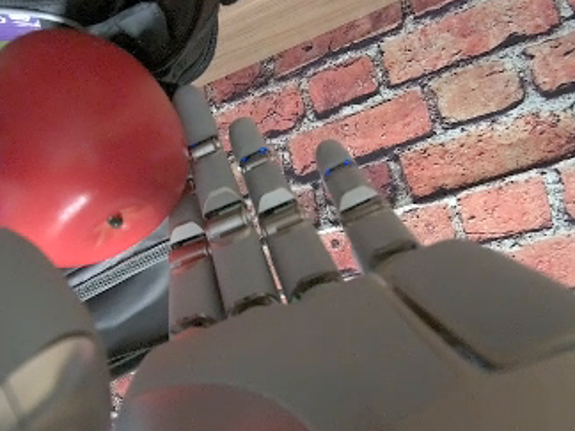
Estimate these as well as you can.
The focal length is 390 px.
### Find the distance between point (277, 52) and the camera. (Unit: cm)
57.4 cm.

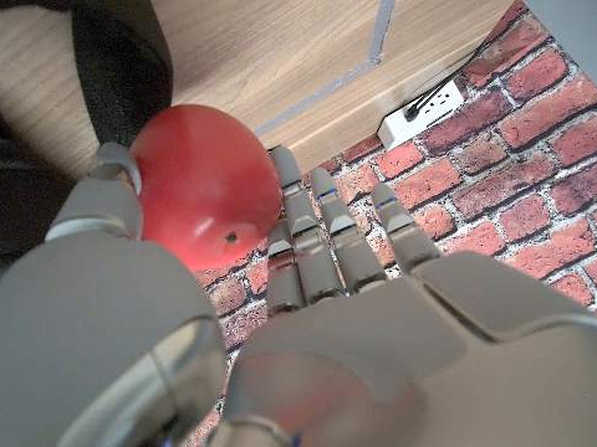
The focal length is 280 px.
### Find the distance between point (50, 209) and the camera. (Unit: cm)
16.1 cm.

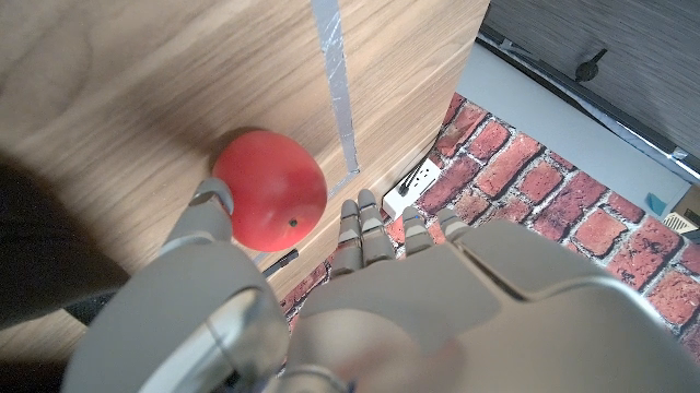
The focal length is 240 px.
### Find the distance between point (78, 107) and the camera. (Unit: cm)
10.5 cm.

